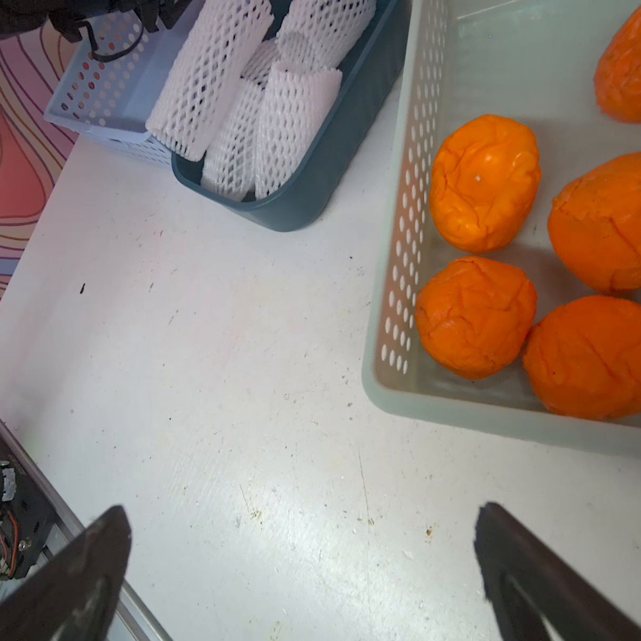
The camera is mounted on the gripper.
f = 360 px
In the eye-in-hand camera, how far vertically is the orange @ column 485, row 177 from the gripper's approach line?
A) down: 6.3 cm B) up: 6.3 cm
B)
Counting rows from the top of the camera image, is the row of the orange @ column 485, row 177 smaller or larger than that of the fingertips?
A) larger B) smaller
B)
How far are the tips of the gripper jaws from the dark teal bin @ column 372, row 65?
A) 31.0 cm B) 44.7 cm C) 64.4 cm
A)
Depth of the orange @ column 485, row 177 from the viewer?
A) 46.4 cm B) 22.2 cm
B)
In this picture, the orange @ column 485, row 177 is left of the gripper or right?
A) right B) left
A)
